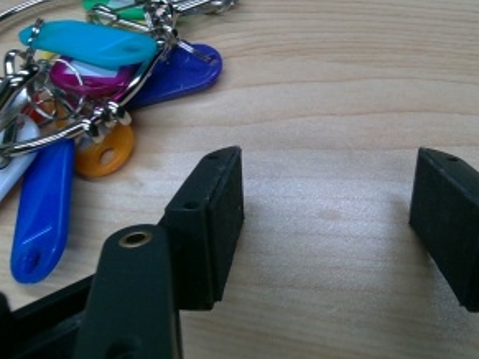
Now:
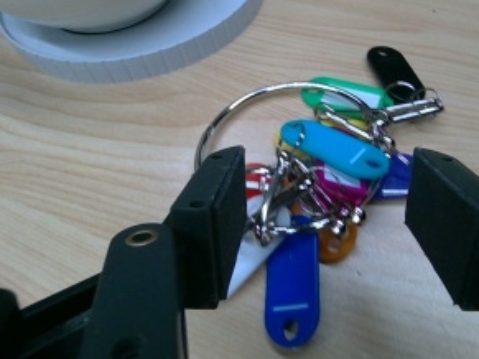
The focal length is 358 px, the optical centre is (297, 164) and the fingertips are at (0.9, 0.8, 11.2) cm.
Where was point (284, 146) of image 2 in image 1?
[38, 54]
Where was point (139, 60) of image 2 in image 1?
out of view
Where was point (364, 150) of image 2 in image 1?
[126, 38]
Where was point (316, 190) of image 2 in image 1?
[58, 91]
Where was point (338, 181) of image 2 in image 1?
[80, 74]
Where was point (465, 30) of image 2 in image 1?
out of view
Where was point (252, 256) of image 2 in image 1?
out of view
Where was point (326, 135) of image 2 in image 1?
[80, 30]
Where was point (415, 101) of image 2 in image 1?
out of view
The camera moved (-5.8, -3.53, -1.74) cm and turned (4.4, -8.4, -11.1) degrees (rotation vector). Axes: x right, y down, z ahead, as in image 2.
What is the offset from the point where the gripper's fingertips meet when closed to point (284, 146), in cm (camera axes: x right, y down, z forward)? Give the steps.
Match in image 1: (38, 54)
Lens distortion: small
Corrected for the turn = (38, 54) rotated by (-4.4, 8.4, 11.1) degrees = (135, 53)
Disparity in x = 135 − 284 = -149 px
Pixels from centre = 135 − 297 = -162 px
Depth = (focal length × move right − pixels from centre × move ahead) / disparity = (358 × (-5.8) − (-162) × (-1.74)) / (-149) = (-2076.4 − 281.88) / (-149) = -2358.28 / (-149) = 15.8 cm
Right of the camera = (x − centre x) × depth / focal length = (284 − 297) × 15.8 / 358 = -0.6 cm
Down from the camera = (y − centre y) × depth / focal length = (146 − 164) × 15.8 / 358 = -0.8 cm
From the fingertips = (right, down, depth) − fingertips = (-0.6, -0.8, 15.8) − (0.9, 0.8, 11.2) = (-1.5, -1.6, 4.6) cm
Would the fingertips close on that exact spot? no
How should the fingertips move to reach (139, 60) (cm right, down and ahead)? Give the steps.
Match in image 1: out of view, so can't triangulate
Depth ≈ 19.1 cm
Right of the camera = (x − centre x) × depth / focal length = (139 − 297) × 19.1 / 358 = -8.4 cm
Down from the camera = (y − centre y) × depth / focal length = (60 − 164) × 19.1 / 358 = -5.5 cm
From the fingertips = (right, down, depth) − fingertips = (-8.4, -5.5, 19.1) − (0.9, 0.8, 11.2) = (-9.3, -6.3, 7.9) cm
Would the fingertips close on that exact spot? no
